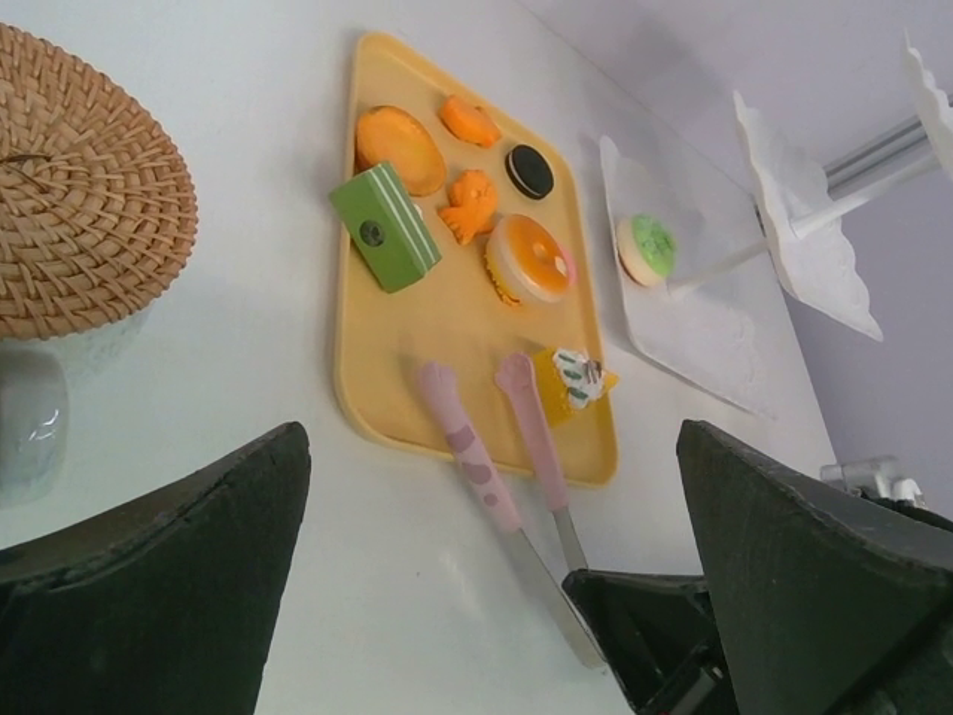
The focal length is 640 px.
<question>fingertips to the yellow tray located at (442, 321) under 0.42m? Return a boolean.</question>
<answer>true</answer>
